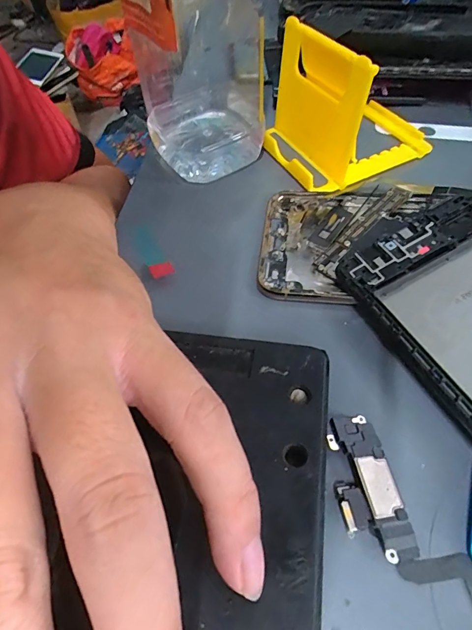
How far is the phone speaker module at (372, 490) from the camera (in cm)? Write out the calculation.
Endpoints: (337, 415), (393, 565)
Real span: about 5.2 cm
Apparent span = sqrt((393 - 337)^2 + (565 - 415)^2) = 160 px
Focal length: about 380 px
Depth = focal length * real span / apparent span = 380 * 5.2 / 160 = 12.3 cm
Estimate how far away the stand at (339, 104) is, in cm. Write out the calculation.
Endpoints: (287, 19), (391, 169)
Real span: about 10.0 cm
Apparent span = sqrt((391 - 287)^2 + (169 - 19)^2) = 183 px
Depth = focal length * real span / apparent span = 380 * 10.0 / 183 = 20.8 cm
